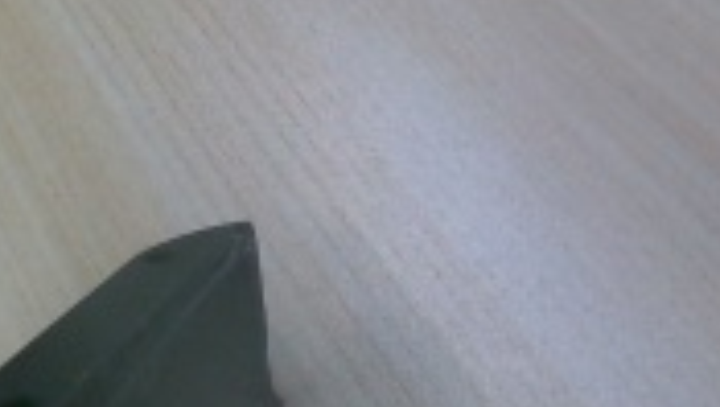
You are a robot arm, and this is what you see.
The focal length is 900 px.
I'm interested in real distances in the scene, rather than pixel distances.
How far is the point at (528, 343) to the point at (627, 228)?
About 1.9 cm.
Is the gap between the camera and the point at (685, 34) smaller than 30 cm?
Yep
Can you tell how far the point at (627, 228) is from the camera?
10.7 cm from the camera.
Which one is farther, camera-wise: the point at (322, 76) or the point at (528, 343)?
Probably the point at (322, 76).
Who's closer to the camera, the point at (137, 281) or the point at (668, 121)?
It's the point at (137, 281).
